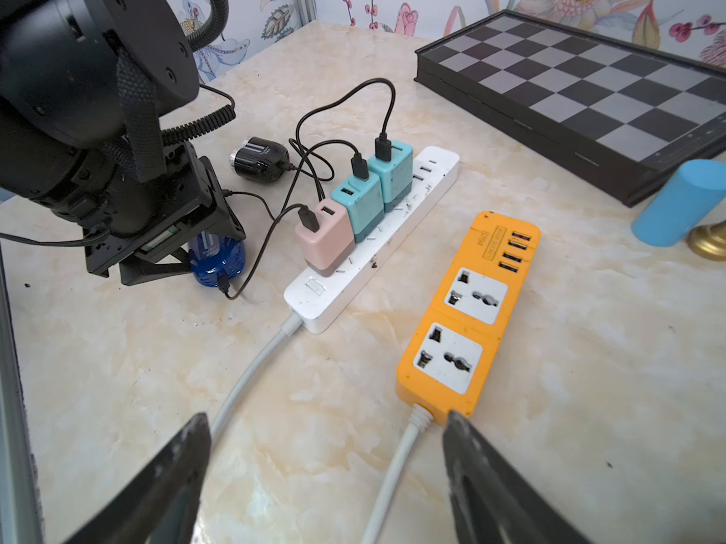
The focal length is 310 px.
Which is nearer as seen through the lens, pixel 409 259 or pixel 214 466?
pixel 214 466

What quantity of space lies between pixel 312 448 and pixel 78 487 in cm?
17.8

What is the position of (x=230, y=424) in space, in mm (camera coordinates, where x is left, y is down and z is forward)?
(102, 107, 223)

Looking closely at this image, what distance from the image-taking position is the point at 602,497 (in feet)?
0.63

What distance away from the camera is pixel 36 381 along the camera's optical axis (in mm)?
251

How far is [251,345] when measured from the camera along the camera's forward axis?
257 millimetres

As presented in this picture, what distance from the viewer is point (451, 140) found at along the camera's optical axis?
38.4 centimetres

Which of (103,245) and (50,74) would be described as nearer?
(50,74)

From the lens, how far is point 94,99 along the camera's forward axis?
0.339ft

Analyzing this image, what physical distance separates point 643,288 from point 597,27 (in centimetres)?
36.0

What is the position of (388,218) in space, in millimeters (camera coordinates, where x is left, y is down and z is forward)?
(-22, -48, 288)

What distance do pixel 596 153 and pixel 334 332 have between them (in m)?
0.28

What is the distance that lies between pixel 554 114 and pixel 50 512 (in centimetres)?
53.5

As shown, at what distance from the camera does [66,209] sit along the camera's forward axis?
0.471 feet

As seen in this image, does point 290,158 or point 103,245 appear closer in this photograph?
point 103,245

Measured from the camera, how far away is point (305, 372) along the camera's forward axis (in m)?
0.24

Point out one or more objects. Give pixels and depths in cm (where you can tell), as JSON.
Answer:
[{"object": "white power strip", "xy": [376, 263], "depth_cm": 27.8}, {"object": "pink adapter", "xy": [323, 240], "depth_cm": 22.5}, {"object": "black cable", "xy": [259, 254]}, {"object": "orange power strip", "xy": [471, 311], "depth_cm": 22.6}]

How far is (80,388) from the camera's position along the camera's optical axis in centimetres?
24.5
